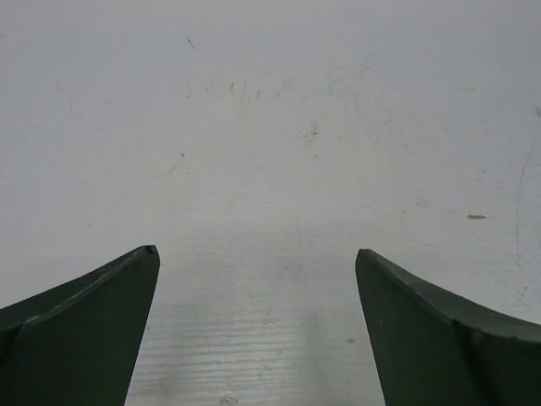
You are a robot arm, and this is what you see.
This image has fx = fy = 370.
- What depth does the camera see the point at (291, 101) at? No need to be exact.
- I'd say 11 inches.
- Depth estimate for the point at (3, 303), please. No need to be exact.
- I'd say 8 inches.
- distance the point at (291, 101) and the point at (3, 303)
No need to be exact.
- Around 9 inches, point to point.
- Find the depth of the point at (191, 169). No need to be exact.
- That's 10 inches.
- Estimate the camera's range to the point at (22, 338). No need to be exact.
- Its depth is about 3 inches.
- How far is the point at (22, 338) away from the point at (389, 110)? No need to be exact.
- Just about 11 inches.
